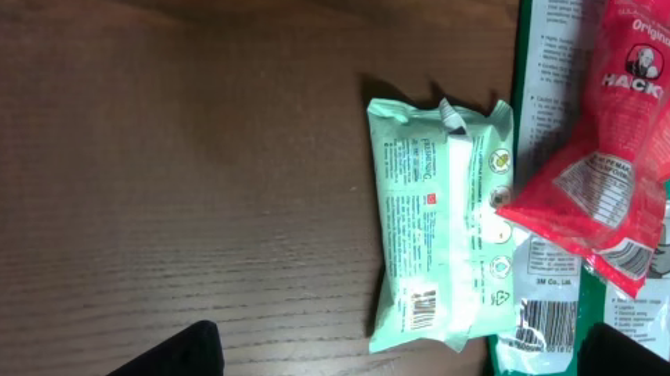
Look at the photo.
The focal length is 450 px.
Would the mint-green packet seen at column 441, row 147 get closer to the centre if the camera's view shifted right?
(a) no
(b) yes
b
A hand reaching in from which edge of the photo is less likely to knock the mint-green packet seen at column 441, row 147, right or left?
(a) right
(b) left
b
